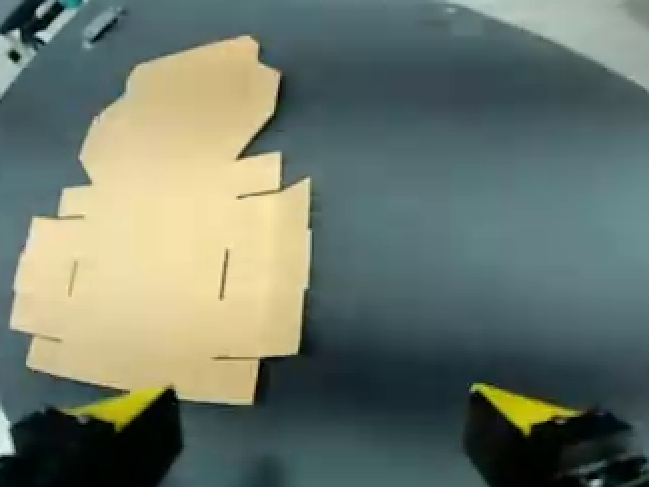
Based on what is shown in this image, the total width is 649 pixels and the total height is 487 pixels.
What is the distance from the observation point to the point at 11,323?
397 millimetres

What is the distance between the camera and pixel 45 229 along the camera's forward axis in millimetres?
434

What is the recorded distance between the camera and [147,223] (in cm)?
39.1

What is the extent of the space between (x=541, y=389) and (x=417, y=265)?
0.434 feet

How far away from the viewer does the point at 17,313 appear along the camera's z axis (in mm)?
400

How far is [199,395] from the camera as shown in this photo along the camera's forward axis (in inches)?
12.29

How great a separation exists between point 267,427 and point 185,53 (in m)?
0.451

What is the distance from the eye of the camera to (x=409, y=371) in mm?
285

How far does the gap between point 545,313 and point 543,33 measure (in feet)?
4.735

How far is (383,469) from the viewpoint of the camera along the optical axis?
10.35 inches

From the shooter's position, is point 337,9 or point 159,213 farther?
point 337,9

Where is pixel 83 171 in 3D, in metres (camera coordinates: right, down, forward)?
(-0.299, -0.087, 0.453)

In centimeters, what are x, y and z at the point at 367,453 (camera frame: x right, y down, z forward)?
(3.1, 14.9, 27.0)

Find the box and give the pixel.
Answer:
(173, 239)

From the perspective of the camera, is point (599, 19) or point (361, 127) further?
point (599, 19)

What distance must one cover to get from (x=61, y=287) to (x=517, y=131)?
0.485 m

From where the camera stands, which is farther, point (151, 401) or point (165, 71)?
point (165, 71)

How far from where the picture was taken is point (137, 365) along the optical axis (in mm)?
337
